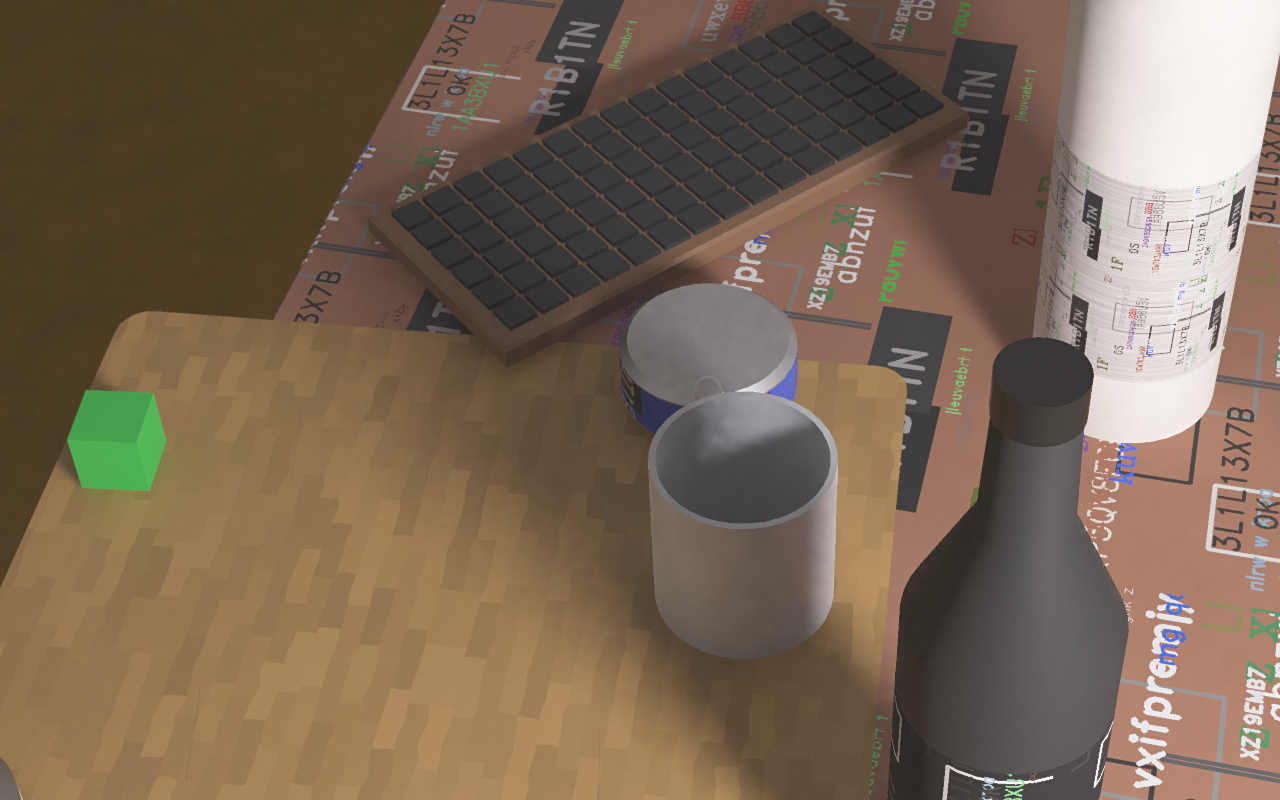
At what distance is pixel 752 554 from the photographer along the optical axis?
0.945m

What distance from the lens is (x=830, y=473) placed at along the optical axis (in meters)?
0.954

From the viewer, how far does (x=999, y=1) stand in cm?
132.9

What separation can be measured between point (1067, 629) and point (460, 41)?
2.281 ft

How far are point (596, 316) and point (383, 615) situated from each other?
208mm

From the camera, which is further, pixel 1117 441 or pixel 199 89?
pixel 199 89

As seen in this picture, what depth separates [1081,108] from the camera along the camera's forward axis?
967 mm

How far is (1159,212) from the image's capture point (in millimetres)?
977

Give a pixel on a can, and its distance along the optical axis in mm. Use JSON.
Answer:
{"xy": [703, 346], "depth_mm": 1083}

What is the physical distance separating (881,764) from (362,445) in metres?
0.302

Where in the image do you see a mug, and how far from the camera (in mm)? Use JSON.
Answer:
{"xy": [743, 482], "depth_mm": 1027}

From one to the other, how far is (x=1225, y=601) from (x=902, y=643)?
0.967 feet

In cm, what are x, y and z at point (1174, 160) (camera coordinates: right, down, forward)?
(22.3, -10.0, 95.6)

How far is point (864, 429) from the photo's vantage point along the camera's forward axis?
1.089 metres

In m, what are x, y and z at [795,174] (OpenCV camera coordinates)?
(0.081, -0.118, 1.198)

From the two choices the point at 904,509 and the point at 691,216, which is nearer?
the point at 904,509

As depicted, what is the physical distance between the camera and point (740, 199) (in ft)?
3.890

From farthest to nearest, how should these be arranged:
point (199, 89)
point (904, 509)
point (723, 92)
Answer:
point (199, 89)
point (723, 92)
point (904, 509)

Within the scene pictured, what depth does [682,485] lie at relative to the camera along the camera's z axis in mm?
1012
